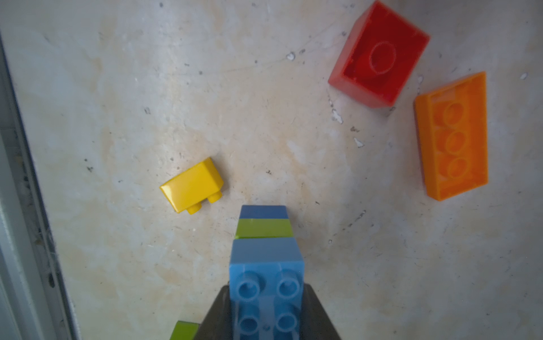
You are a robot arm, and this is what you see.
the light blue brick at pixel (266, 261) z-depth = 8.0 centimetres
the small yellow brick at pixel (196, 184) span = 3.4 centimetres
